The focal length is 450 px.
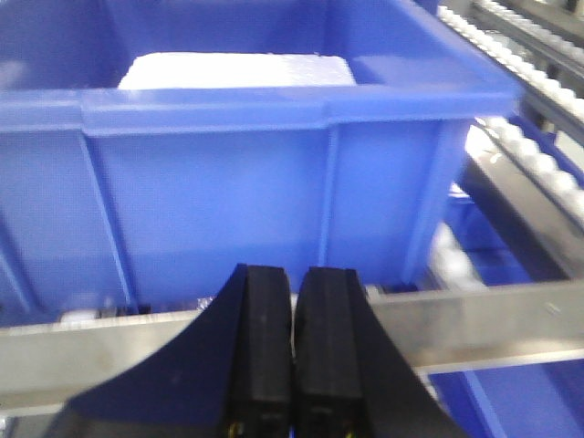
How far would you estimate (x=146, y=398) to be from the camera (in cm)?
6.7

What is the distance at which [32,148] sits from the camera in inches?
9.63

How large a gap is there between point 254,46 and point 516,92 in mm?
495

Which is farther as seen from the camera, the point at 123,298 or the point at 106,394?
the point at 123,298

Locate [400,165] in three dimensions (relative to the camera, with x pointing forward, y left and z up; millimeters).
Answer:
(288, -76, 21)

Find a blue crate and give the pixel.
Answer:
(255, 174)

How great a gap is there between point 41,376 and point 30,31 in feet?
0.888

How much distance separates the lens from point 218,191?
28.1 centimetres

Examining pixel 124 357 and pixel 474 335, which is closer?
pixel 124 357

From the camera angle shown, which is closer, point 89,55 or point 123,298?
point 123,298

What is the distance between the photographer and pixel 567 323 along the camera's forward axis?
0.351 metres

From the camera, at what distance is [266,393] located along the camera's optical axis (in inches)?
2.95

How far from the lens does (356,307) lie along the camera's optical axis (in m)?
0.098

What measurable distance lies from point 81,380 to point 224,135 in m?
0.202

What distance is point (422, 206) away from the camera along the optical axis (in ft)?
1.012

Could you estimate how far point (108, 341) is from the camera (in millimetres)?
299

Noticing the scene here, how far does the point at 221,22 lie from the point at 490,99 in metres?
0.502

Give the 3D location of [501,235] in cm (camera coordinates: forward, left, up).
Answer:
(45.1, -21.9, -3.7)
